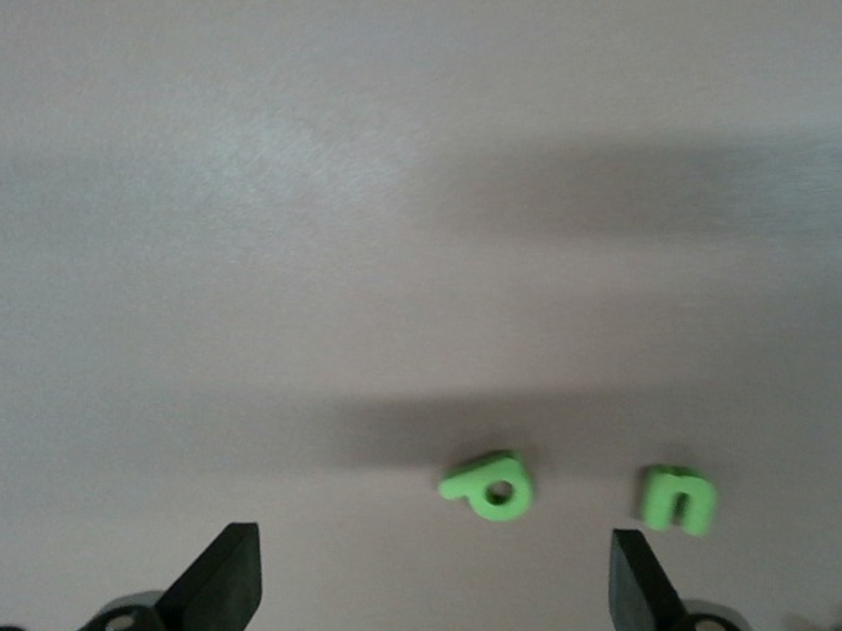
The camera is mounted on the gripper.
tcp to the small green letter @ <493, 482> along the approach axis, how far
Around 0.069 metres
Does the small green letter @ <493, 482> appear on the right-hand side relative to the gripper? Yes or no?
Yes
